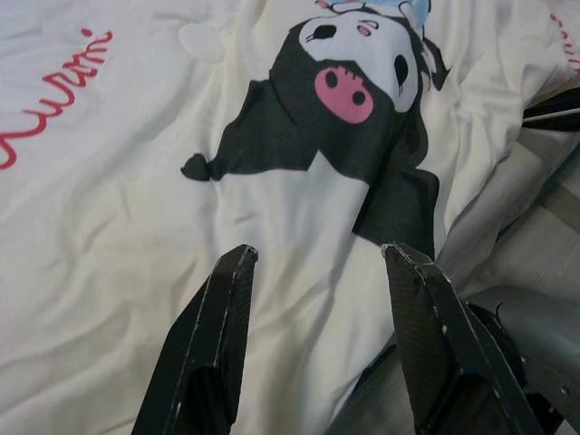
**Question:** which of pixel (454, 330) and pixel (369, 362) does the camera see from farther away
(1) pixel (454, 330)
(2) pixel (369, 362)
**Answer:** 2

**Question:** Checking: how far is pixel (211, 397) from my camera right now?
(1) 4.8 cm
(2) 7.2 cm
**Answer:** 2

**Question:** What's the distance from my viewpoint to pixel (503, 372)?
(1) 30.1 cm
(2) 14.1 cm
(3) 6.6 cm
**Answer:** 3

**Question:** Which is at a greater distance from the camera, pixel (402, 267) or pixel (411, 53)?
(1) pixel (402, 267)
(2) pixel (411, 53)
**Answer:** 2

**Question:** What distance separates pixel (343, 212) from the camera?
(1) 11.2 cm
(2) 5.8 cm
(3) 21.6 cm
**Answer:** 3

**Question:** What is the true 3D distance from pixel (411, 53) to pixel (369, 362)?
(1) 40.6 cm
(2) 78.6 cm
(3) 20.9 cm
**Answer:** 3

